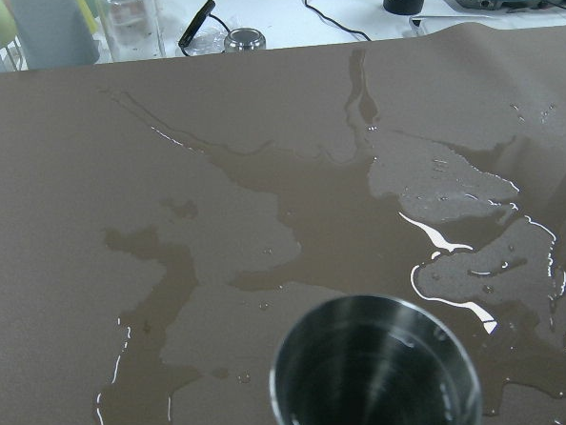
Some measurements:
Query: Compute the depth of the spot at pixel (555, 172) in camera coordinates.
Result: 32.8 cm.
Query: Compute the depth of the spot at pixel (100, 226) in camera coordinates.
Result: 29.1 cm.
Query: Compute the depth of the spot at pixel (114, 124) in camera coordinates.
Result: 36.9 cm.
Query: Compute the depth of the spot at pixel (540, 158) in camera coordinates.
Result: 33.8 cm.
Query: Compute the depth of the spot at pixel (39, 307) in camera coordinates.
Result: 24.9 cm.
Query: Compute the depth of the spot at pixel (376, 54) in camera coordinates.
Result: 45.4 cm.
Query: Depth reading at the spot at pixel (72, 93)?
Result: 40.1 cm.
